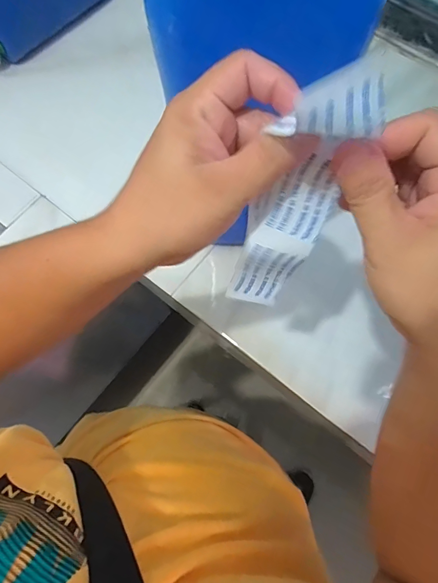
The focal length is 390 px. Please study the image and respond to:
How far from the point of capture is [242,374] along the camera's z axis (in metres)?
1.33

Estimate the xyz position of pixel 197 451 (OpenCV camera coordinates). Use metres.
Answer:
(-0.020, 0.152, 0.369)

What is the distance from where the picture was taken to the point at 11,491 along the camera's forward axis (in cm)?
22.5

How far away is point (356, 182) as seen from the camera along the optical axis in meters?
0.20

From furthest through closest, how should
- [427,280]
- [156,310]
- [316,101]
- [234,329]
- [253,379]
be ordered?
[253,379]
[156,310]
[234,329]
[427,280]
[316,101]

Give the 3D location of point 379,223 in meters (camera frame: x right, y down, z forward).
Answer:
(0.084, -0.036, 0.201)

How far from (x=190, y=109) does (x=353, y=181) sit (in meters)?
0.09

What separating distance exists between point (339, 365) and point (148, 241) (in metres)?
0.40

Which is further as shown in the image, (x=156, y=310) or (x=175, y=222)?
(x=156, y=310)

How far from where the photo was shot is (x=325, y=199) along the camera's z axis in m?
0.23

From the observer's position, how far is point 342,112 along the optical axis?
0.16 metres

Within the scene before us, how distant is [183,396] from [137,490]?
57.04 inches

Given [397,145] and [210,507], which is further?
[210,507]

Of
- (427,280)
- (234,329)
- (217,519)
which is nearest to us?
(427,280)

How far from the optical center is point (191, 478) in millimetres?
336

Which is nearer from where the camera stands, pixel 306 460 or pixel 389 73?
pixel 389 73

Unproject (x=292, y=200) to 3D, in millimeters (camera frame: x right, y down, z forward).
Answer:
(45, -56, 235)

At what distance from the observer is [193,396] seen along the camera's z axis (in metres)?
1.72

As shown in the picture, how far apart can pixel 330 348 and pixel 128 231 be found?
1.303 ft

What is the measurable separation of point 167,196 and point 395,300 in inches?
5.26

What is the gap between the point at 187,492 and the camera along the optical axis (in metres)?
0.32

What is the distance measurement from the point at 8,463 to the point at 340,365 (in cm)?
41.7

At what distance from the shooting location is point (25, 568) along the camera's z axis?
0.19 m
